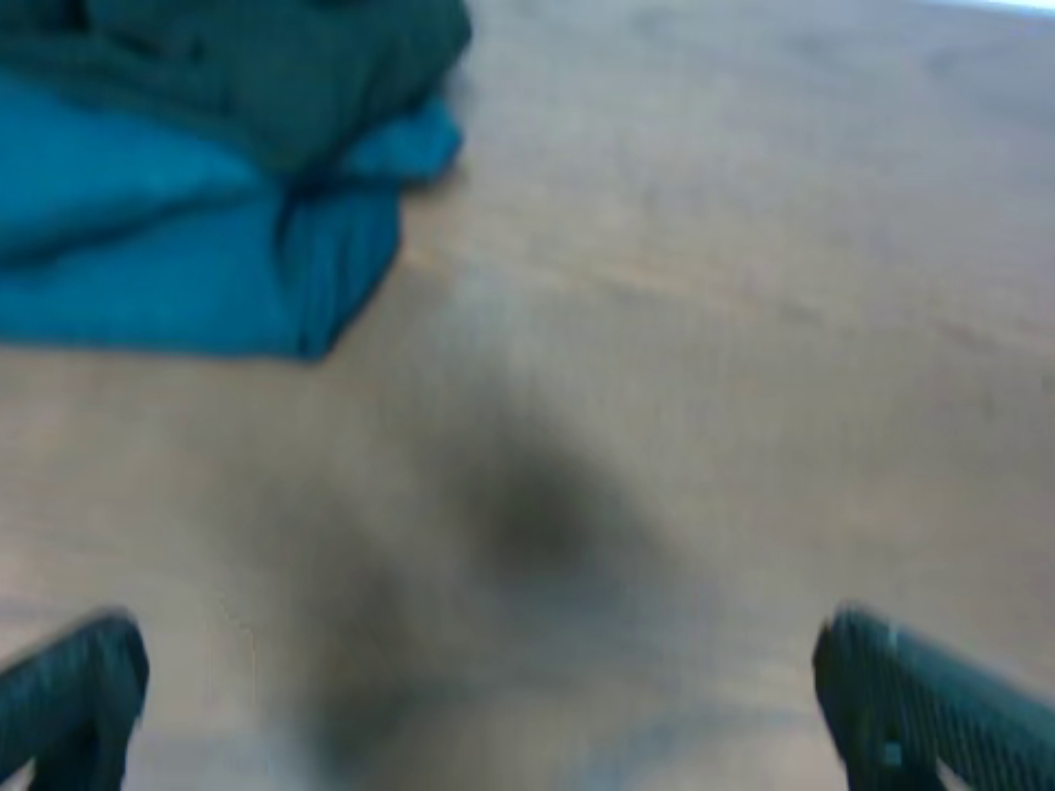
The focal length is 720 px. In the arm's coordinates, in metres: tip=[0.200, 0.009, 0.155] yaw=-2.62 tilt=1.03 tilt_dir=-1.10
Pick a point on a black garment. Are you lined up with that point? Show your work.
Black garment: pixel (275, 75)
Where the gripper would land if it went straight down: (438, 769)
Offset right in the picture ≈ -0.072 m
Offset up in the picture ≈ 0.216 m
Picture right, in the arm's axes = (cos(yaw), sin(yaw)) = (cos(-2.62), sin(-2.62)) = (-0.867, -0.498)
Picture up, in the arm's axes = (-sin(yaw), cos(yaw)) = (0.498, -0.867)
Move = offset right · picture right + offset up · picture up = -0.072 · (-0.867, -0.498) + 0.216 · (0.498, -0.867) = (0.170, -0.151) m
Goal = tip + move = (0.200, 0.009) + (0.170, -0.151) = (0.370, -0.142) m
Distance to move = √(0.170² + (-0.151)²) = 0.227 m
Lined up (within 0.02 m)? 0.227 ≥ 0.02, so no
